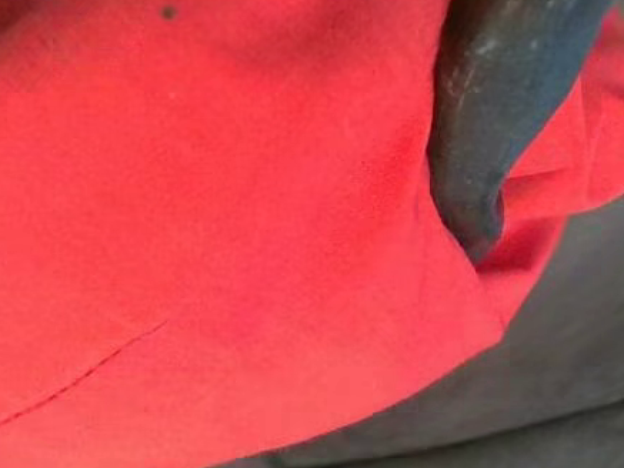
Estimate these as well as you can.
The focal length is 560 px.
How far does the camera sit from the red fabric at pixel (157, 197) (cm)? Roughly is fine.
Its depth is about 6 cm.
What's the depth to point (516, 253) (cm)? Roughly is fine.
11 cm or so.
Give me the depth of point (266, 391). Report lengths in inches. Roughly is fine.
Estimated at 3 in.
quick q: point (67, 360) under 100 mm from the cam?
Yes
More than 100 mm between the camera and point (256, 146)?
No
